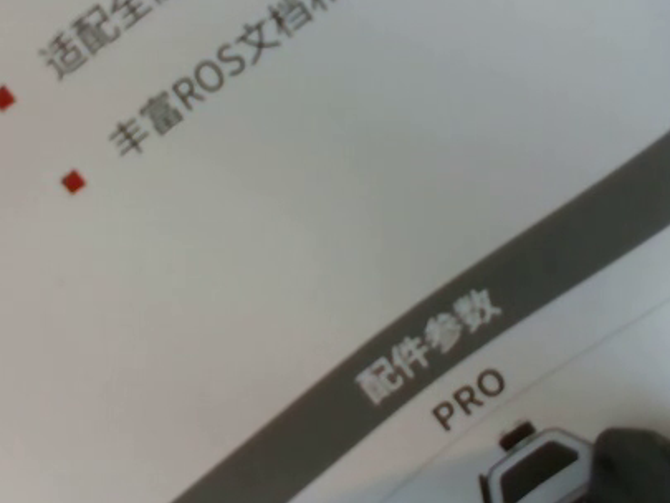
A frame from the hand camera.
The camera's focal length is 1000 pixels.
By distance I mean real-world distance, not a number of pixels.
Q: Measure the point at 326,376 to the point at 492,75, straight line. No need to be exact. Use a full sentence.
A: The segment joining the point at 326,376 and the point at 492,75 has a length of 4 cm.
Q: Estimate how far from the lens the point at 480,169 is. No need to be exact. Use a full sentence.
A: The distance from the camera to the point at 480,169 is 13 cm.
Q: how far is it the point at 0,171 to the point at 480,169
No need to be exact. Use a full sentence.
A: Measured point to point, the point at 0,171 and the point at 480,169 are 6 cm apart.
